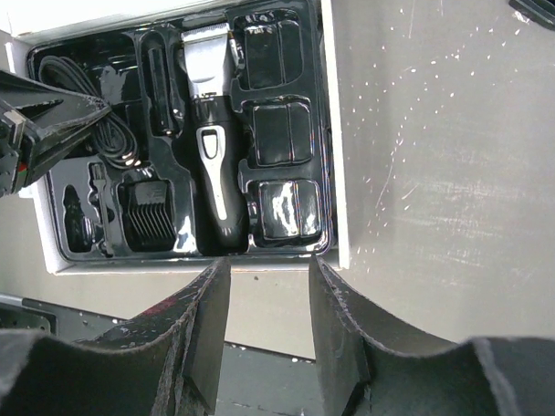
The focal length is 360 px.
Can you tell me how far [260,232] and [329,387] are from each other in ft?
0.660

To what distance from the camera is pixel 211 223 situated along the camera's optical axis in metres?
0.305

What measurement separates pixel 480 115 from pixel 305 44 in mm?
150

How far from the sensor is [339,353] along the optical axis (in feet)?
0.268

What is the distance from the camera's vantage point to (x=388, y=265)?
0.315 m

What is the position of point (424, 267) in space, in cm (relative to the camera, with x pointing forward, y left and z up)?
(30.8, -12.8, -5.2)

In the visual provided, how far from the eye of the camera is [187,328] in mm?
79

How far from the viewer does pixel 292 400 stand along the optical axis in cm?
35.1

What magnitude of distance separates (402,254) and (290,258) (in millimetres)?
103

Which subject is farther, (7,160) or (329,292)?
(7,160)

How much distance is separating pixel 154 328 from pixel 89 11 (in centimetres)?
29.7

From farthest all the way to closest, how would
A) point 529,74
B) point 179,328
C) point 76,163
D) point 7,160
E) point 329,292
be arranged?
1. point 76,163
2. point 529,74
3. point 7,160
4. point 329,292
5. point 179,328

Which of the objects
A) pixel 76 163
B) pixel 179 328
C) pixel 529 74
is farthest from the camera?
pixel 76 163

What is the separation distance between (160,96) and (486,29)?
261mm

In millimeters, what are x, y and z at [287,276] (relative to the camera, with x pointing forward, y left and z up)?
(338, -9, -65)

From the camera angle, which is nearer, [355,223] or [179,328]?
[179,328]

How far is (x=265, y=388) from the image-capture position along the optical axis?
0.356 metres

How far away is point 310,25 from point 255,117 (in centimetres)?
7.6

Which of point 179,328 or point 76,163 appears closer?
point 179,328

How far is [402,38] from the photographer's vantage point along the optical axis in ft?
0.948

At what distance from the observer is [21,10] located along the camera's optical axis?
0.290 meters

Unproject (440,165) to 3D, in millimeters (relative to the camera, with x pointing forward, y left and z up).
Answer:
(295, -135, 35)

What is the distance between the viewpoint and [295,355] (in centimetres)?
34.7
